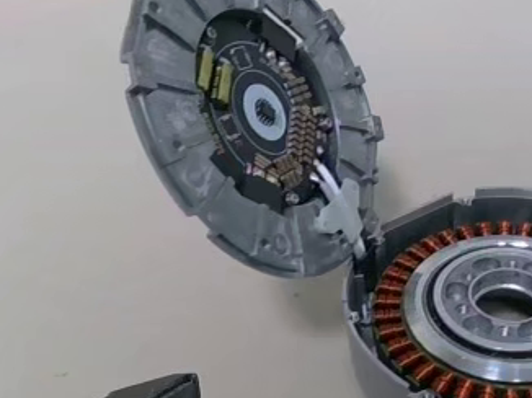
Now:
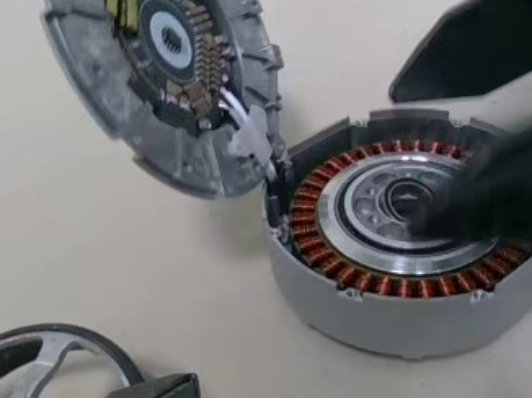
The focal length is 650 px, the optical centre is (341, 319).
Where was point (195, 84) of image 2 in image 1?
[285, 156]
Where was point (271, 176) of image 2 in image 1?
[359, 254]
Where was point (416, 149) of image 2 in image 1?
[524, 233]
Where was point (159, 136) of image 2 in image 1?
[239, 212]
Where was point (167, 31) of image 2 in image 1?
[261, 104]
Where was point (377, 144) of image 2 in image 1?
[481, 225]
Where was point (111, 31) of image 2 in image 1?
[200, 105]
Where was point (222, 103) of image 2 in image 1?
[314, 176]
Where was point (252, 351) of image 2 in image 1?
out of view
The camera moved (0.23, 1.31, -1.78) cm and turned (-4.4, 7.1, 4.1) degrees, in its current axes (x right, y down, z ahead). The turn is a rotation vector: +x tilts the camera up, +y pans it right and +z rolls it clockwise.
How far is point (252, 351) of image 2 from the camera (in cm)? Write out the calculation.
Match in image 1: out of view, so can't triangulate
Depth by eye: about 19.2 cm
